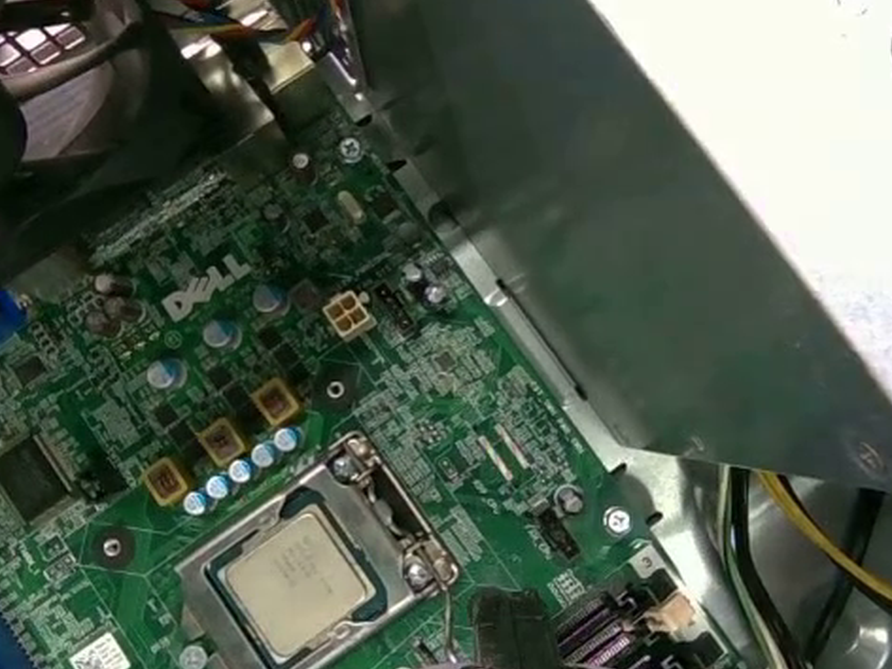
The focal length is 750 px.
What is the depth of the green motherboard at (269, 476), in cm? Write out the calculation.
Real size ≈ 15.9 cm
Edge pixels: (25, 653), (492, 315)
Size in the image = √((492 − 25)² + (653 − 315)²) = 576 px
Distance = focal length × real size / size in the image = 750 × 15.9 / 576 = 20.7 cm
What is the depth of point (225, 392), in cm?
21.3
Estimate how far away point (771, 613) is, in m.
0.208
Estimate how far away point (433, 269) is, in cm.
21.8
